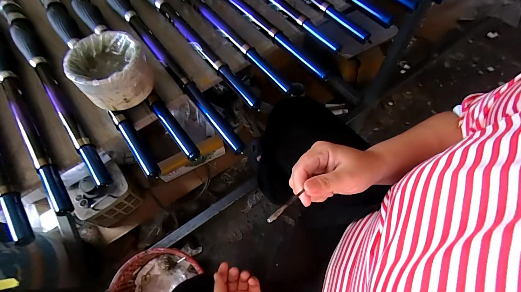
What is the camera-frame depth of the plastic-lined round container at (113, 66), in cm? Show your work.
Edges: (63, 71), (153, 71)
True size parallel to the image plane ≈ 10.9 cm
Apparent size = 153 - 63 = 90 px
Focal length ≈ 250 px
Distance = focal length × true size / apparent size = 250 × 10.9 / 90 = 30.3 cm
